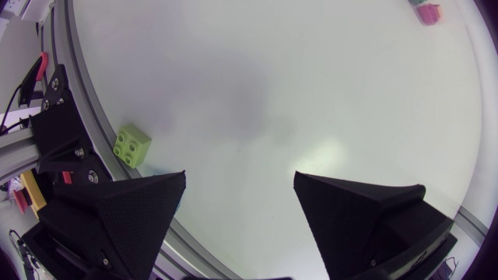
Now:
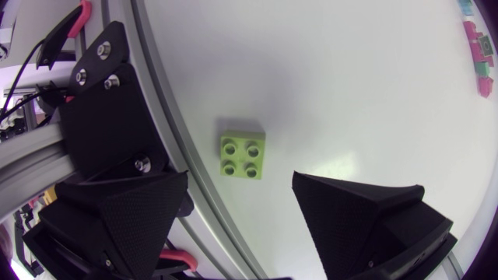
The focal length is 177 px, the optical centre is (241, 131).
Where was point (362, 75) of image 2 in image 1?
[226, 43]
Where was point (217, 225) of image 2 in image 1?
hidden
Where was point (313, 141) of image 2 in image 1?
[194, 112]
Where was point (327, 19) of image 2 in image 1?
[188, 13]
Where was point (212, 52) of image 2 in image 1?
[117, 68]
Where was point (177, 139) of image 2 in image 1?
[103, 135]
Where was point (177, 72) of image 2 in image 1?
[101, 89]
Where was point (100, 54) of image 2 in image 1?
[53, 87]
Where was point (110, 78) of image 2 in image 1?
[59, 100]
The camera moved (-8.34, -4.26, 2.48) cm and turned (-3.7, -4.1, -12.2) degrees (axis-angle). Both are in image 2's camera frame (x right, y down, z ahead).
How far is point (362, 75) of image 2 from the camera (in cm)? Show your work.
Match in image 1: (226, 43)
Lens distortion: too large to triangulate
Depth by eye ≈ 11.4 cm
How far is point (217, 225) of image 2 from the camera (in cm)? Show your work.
Match in image 1: hidden, so can't triangulate
Depth by eye ≈ 13.3 cm
